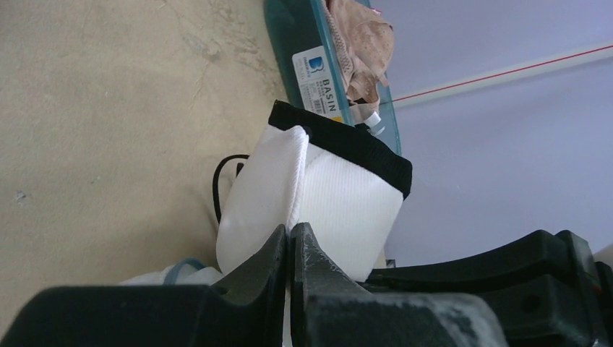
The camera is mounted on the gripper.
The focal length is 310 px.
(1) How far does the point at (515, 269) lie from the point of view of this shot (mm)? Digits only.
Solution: 126
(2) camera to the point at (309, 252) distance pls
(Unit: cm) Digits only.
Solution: 10.7
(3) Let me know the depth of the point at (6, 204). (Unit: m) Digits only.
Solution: 0.155
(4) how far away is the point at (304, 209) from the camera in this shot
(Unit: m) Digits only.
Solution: 0.164
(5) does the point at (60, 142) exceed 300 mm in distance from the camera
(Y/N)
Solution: N
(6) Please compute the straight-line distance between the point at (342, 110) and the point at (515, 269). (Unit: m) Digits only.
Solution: 0.263
